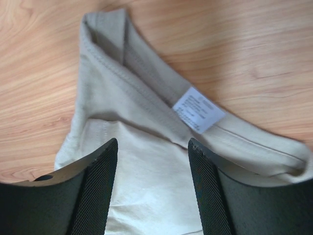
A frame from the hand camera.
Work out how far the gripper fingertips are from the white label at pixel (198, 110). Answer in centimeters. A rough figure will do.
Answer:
4 centimeters
